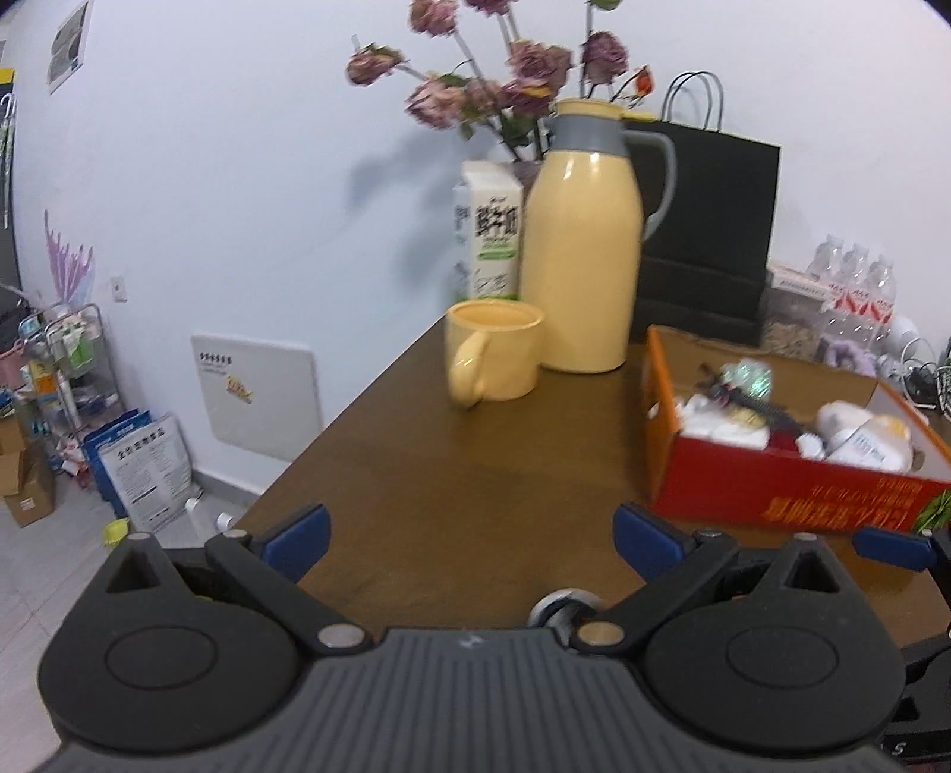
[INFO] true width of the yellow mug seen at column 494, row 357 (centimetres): 9.9
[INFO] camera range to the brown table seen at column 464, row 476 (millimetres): 342
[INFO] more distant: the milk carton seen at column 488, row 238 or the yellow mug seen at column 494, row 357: milk carton
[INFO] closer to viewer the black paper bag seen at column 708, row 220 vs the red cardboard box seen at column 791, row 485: red cardboard box
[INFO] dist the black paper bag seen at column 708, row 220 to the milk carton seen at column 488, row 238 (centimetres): 31.6
